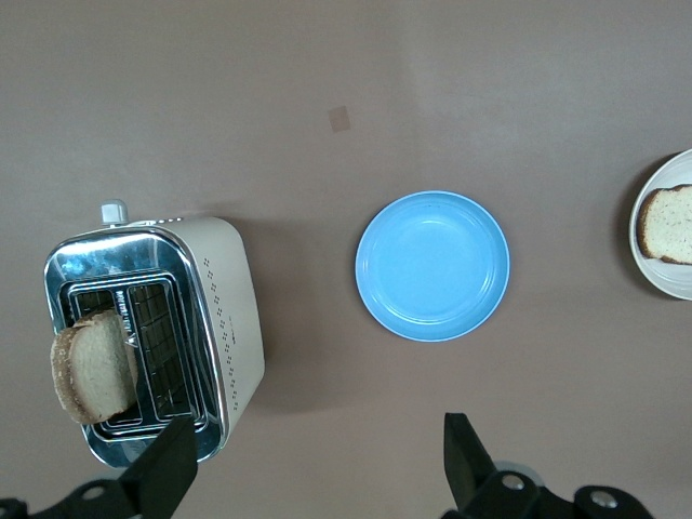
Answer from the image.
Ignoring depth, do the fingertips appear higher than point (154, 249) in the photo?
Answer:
Nope
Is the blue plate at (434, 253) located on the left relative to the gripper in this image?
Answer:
Nope
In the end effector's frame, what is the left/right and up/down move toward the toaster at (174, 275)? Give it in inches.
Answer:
Left by 6.1 in and up by 1.2 in
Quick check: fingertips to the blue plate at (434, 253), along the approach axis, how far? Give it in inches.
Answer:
15.6 in
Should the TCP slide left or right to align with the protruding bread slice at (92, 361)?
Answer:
Left
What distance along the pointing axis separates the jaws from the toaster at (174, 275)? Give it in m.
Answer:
0.231 m
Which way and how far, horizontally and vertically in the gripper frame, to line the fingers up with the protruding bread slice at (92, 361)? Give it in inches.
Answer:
Left by 8.9 in and down by 1.8 in
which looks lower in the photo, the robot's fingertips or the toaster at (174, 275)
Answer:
The robot's fingertips
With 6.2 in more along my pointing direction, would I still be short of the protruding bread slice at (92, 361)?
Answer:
Yep
